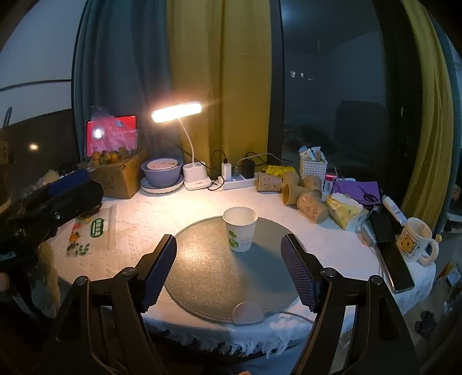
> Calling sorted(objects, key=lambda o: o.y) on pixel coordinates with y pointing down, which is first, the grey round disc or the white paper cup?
the white paper cup
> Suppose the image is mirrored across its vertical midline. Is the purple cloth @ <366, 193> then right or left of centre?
left
